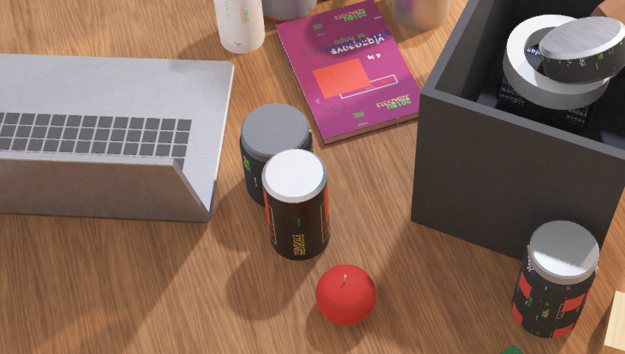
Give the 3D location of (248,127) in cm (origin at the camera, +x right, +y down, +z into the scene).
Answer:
(-6.8, -5.2, 106.7)

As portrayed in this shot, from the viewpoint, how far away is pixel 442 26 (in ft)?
4.202

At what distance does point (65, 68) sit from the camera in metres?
1.248

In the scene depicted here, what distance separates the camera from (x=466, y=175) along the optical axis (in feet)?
3.291

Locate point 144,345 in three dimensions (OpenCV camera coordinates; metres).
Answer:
(-0.174, 0.174, 1.040)

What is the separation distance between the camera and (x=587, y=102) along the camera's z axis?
1.020 m

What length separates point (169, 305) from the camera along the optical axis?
106.6cm

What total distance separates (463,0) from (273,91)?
0.933 feet

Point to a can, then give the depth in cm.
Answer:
(297, 203), 99.5 cm

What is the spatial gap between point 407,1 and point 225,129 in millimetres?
277

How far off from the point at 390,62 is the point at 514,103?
0.540ft

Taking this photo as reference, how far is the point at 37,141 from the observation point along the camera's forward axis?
1.183m

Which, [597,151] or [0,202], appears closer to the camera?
[597,151]

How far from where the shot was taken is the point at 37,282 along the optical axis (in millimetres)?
1088

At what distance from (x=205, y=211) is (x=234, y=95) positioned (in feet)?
0.654

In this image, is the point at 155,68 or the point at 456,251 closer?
the point at 456,251

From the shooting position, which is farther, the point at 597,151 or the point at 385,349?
the point at 385,349

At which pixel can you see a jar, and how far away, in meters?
[555, 279], 0.931 meters

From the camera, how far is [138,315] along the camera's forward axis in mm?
1061
